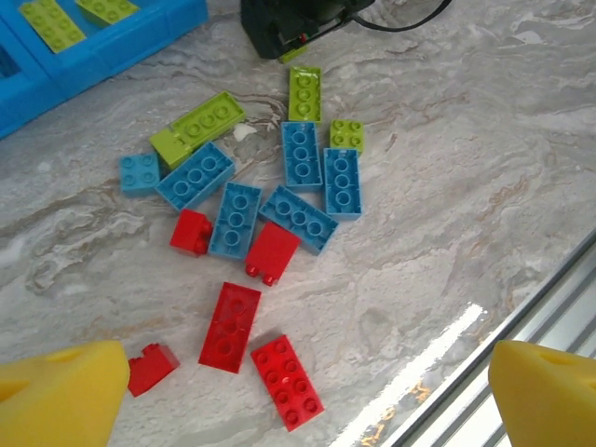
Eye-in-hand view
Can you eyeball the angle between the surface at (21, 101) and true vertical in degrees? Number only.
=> 5
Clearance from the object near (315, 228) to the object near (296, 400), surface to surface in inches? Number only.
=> 3
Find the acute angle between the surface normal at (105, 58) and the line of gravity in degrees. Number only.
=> 86
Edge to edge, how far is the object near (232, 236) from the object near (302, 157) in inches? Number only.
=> 1
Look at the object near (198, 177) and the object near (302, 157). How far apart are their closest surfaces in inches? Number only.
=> 2
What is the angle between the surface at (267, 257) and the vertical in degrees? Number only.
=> 89
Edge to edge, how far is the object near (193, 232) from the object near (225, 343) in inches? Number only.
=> 1
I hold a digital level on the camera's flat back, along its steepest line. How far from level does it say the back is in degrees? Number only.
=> 17
